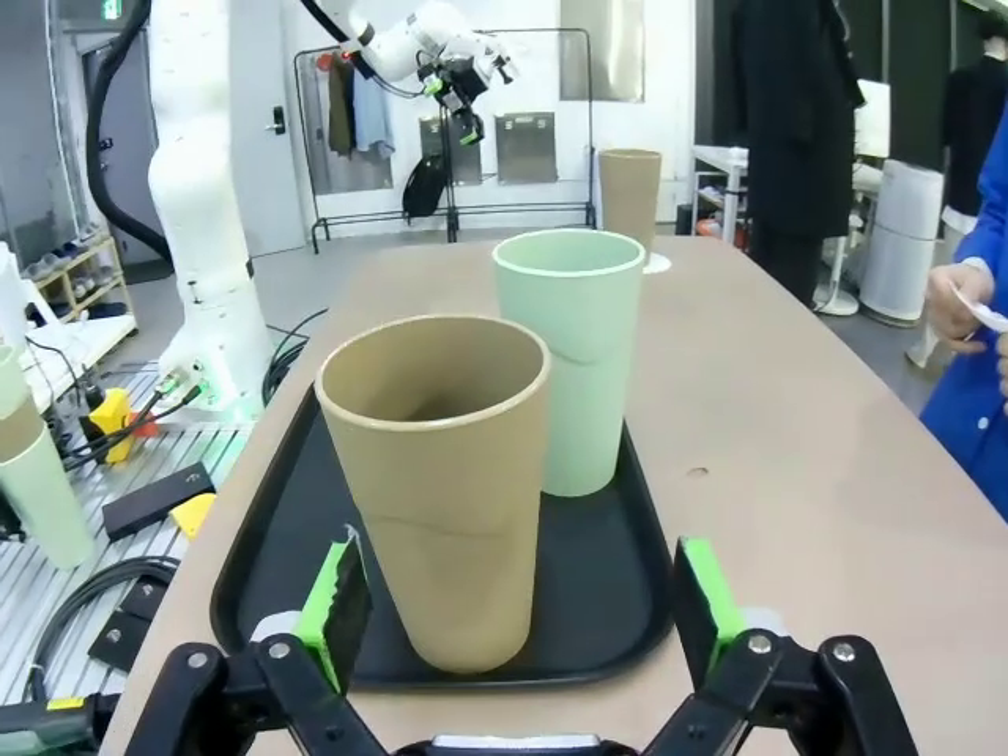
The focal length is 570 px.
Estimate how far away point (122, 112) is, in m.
3.392
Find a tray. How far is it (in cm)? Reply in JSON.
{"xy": [604, 570], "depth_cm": 31.4}
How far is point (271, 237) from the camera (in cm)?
390.1
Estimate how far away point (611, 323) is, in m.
0.300
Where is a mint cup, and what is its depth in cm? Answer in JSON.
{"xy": [569, 282], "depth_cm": 28.2}
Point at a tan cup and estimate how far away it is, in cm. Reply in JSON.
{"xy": [432, 402], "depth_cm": 25.1}
